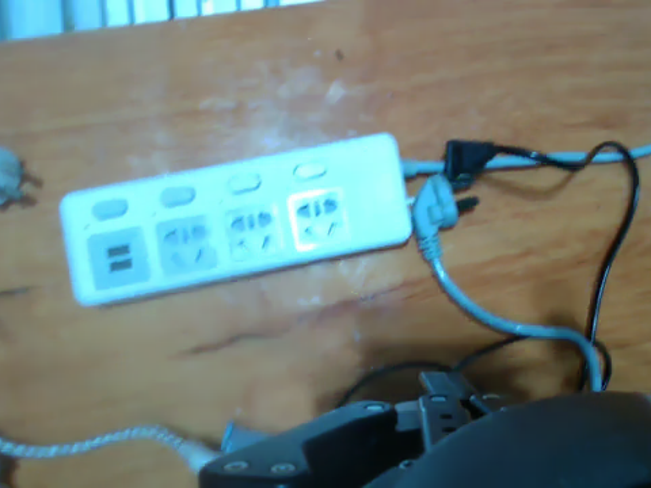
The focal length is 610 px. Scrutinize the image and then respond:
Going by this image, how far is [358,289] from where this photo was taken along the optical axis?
1.269ft

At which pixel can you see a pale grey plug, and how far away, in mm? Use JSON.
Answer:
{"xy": [430, 214], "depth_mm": 363}

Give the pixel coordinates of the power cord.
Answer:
(472, 160)

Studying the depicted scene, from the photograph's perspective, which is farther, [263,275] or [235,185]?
[263,275]

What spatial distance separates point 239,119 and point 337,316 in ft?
0.47

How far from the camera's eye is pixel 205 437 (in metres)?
0.39

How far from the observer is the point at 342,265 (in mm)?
386

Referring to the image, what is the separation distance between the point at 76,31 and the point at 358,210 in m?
0.22

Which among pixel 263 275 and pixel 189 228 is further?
pixel 263 275

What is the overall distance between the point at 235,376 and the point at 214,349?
0.071 feet

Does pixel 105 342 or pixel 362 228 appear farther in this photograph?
pixel 105 342

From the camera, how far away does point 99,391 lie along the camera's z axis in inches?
15.34

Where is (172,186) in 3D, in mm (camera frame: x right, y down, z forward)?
(-87, -33, 350)

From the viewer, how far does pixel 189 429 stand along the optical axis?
391 mm

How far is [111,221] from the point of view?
1.147 feet

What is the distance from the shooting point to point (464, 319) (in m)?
0.40

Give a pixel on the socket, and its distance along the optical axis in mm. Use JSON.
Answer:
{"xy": [235, 233], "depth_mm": 352}

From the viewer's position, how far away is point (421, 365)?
0.39 m

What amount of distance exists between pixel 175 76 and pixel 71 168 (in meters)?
0.09

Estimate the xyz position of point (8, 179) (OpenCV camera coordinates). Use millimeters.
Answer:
(-192, -39, 378)
